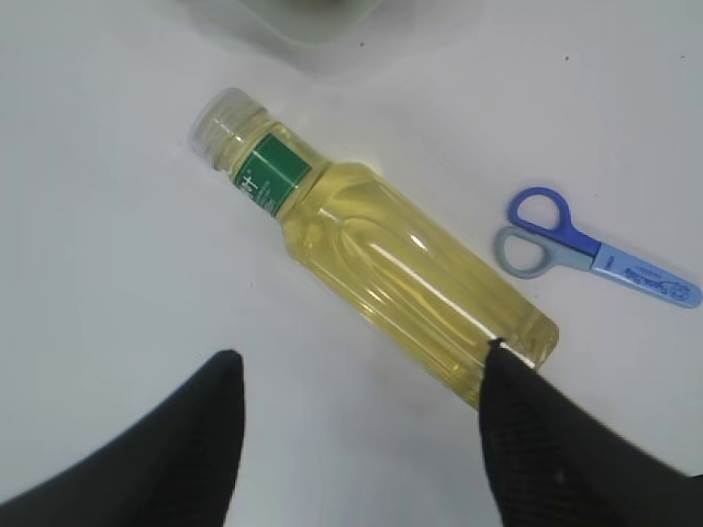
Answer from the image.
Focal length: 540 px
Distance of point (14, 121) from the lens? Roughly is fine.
0.31 m from the camera.
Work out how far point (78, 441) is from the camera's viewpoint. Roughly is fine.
Somewhere near 0.32 m.
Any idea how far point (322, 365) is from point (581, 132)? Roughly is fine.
Around 0.20 m, point to point.
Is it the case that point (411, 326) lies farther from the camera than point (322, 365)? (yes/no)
no
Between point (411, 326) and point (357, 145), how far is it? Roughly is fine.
Straight line: 0.11 m.
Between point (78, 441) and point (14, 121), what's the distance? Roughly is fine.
Around 0.19 m.
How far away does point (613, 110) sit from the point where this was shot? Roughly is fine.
Close to 0.31 m.
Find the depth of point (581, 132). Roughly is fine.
That's 0.31 m.
